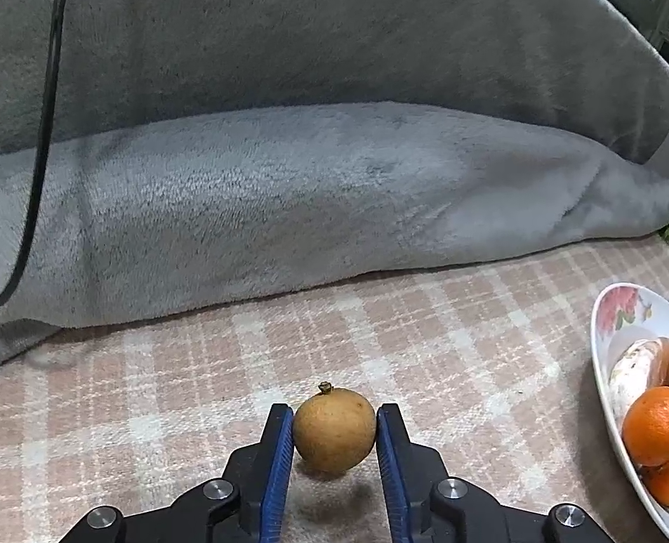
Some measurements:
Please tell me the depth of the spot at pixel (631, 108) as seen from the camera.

27.1 cm

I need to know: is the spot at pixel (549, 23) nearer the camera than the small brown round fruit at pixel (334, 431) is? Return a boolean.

False

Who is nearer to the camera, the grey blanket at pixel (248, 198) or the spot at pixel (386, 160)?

The grey blanket at pixel (248, 198)

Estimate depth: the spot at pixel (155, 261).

13.4 cm

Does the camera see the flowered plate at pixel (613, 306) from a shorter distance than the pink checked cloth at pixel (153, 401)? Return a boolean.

False

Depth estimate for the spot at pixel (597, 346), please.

15.5 cm

